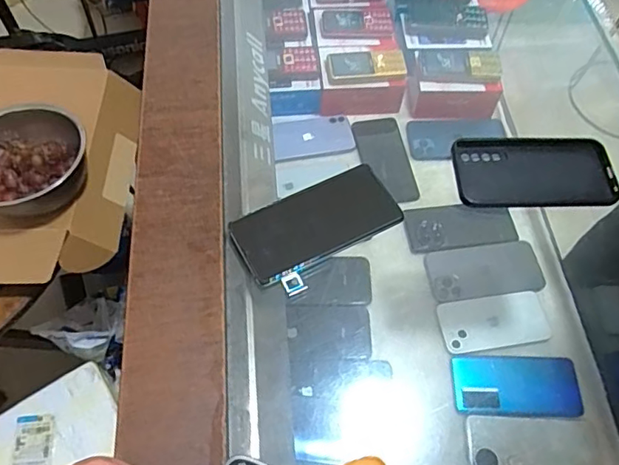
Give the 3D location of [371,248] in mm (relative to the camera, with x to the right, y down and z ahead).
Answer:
(89, 23, 779)

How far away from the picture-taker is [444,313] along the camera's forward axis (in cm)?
73.5

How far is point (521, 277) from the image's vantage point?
2.526ft

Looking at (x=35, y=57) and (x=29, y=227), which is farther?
(x=35, y=57)

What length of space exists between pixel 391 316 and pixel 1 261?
56.9 centimetres

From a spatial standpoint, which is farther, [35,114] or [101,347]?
[101,347]

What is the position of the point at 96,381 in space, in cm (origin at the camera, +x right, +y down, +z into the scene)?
(-41.8, 29.1, 107.3)

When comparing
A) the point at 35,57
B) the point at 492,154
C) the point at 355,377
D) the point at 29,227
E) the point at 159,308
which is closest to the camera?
the point at 159,308

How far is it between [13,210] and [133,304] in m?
0.46

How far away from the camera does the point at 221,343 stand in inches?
17.22

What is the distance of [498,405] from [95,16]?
1.84 meters

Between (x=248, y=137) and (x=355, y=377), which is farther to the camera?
(x=355, y=377)

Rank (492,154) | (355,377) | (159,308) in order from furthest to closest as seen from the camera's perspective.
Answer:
(355,377) → (492,154) → (159,308)

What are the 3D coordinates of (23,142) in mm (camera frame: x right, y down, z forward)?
(-433, -136, 828)

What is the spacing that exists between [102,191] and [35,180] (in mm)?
98

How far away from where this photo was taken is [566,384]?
27.46 inches

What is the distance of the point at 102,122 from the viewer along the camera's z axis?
3.096ft

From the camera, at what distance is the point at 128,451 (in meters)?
0.39

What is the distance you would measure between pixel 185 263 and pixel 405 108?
1.836 feet

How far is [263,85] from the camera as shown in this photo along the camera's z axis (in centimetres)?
63.6

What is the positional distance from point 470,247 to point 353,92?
30.6cm

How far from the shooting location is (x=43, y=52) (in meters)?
1.03

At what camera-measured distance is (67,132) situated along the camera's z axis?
85.5 cm
